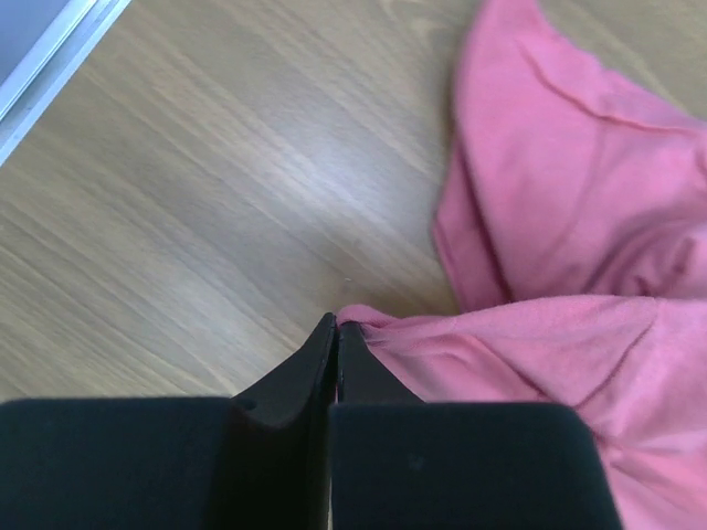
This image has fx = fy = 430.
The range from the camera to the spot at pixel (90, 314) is 222 mm.
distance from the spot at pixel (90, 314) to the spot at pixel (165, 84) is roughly 123 mm
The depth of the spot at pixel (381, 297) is 229 mm.
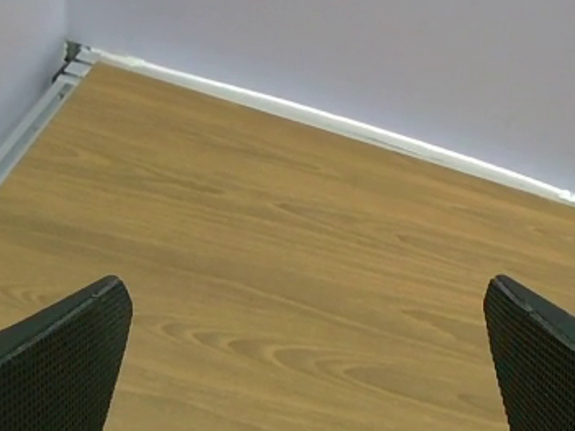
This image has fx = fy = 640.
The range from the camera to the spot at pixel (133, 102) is 679 mm.
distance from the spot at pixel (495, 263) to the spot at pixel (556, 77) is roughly 220 mm
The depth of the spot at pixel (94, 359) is 131 mm.
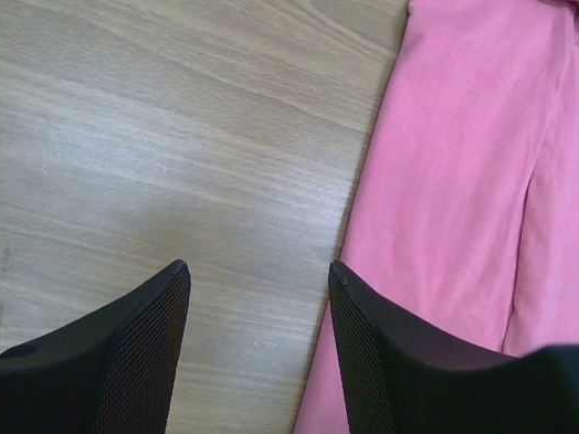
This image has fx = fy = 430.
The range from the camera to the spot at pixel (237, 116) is 249 mm.
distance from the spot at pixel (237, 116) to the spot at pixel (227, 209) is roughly 54 mm
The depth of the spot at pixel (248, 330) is 255 mm.
